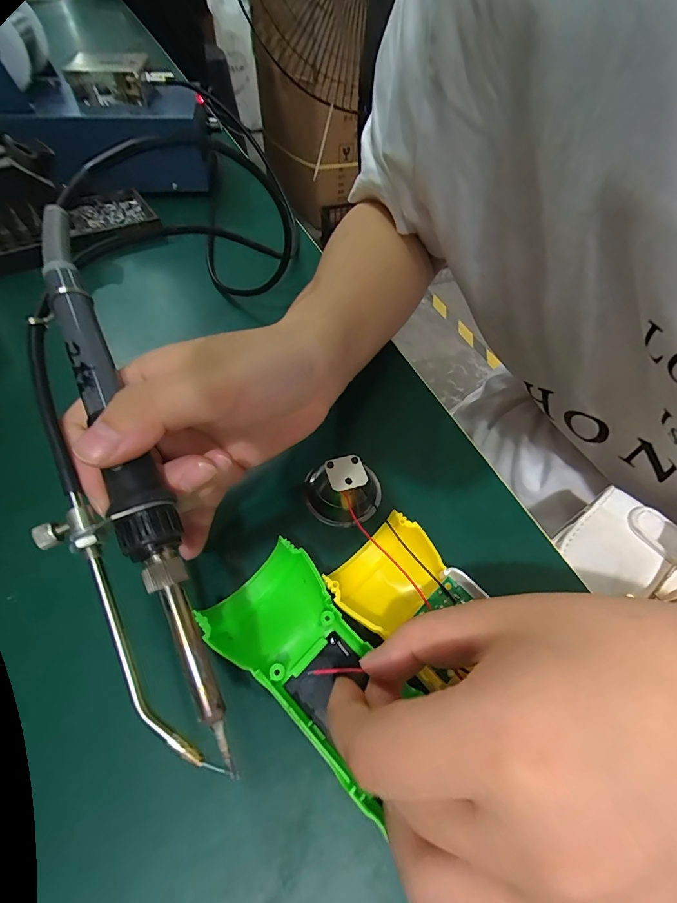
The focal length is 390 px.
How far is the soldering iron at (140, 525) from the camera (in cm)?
14.0
